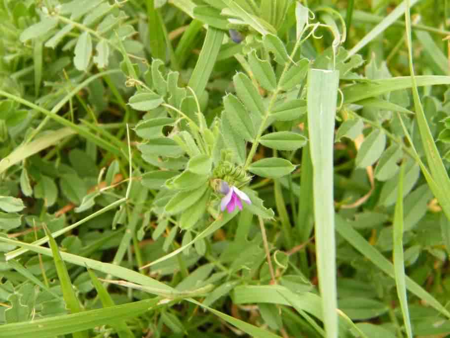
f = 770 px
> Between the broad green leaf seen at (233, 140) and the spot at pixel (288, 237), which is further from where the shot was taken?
The spot at pixel (288, 237)
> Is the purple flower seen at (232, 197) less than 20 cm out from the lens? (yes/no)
No
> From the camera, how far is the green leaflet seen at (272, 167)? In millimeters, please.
311 mm
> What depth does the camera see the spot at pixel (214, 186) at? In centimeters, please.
30.1 cm
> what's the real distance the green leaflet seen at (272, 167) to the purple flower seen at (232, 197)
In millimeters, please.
23 mm
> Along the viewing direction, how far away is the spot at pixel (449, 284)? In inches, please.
15.6 in
